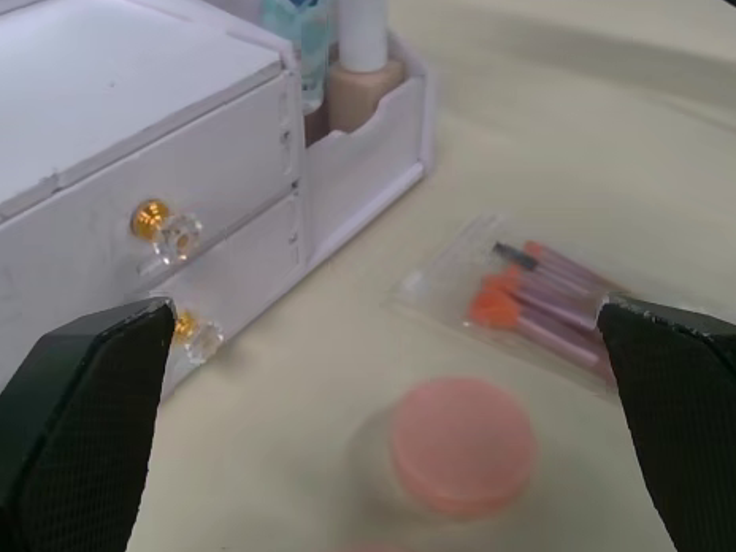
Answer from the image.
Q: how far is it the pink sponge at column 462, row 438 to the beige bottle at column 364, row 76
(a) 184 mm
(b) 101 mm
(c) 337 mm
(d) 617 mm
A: (a) 184 mm
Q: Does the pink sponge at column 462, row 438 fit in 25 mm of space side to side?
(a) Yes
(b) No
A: (b) No
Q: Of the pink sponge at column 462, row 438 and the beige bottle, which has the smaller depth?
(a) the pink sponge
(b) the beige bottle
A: (a) the pink sponge
